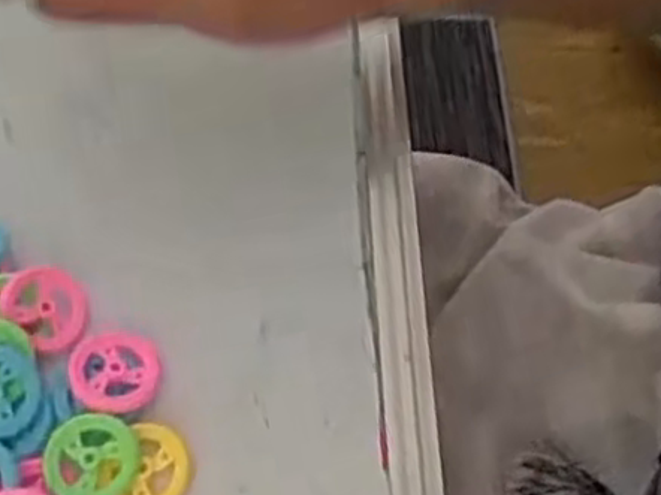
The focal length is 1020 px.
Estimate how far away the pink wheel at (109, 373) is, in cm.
33.9
